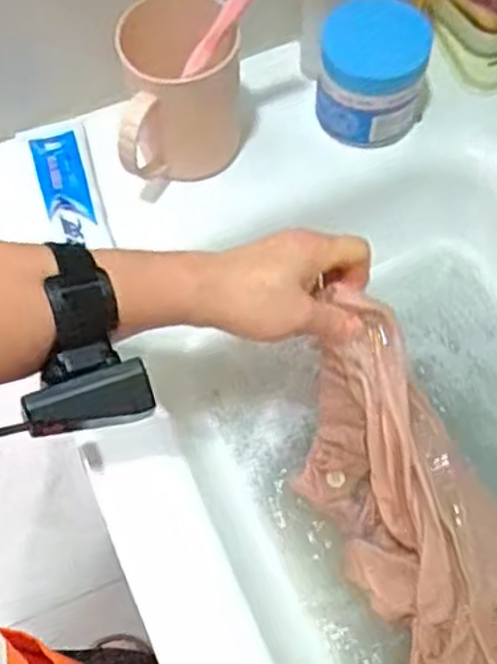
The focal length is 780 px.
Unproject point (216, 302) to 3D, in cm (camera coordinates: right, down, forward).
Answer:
(-1.9, -1.5, 46.2)

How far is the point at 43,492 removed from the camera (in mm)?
1295

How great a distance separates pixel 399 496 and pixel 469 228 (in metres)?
0.248

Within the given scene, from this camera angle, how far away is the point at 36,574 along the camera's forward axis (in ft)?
4.188

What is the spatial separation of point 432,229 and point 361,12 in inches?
6.72

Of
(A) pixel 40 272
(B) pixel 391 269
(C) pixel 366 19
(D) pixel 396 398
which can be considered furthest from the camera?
(B) pixel 391 269

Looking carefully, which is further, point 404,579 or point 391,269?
point 391,269

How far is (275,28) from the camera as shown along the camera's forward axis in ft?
2.271

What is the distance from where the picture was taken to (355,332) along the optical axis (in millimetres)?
525

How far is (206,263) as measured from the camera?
0.468m

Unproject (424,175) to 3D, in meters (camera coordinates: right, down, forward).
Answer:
(0.142, -0.122, 0.663)

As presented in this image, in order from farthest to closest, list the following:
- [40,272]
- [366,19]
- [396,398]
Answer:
[366,19] > [396,398] > [40,272]

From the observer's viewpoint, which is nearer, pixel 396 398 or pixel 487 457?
pixel 396 398

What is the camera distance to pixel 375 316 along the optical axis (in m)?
0.514

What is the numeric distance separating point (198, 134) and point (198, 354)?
0.537 feet

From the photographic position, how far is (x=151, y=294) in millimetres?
449

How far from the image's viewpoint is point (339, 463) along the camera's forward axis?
57.7 centimetres

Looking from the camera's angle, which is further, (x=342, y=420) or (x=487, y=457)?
(x=487, y=457)

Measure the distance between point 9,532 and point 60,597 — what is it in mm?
141

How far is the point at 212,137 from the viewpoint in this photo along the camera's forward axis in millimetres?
608

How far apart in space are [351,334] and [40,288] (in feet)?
0.685

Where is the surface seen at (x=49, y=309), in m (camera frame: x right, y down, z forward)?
(-0.104, -0.011, 0.412)

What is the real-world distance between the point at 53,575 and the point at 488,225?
0.953 m
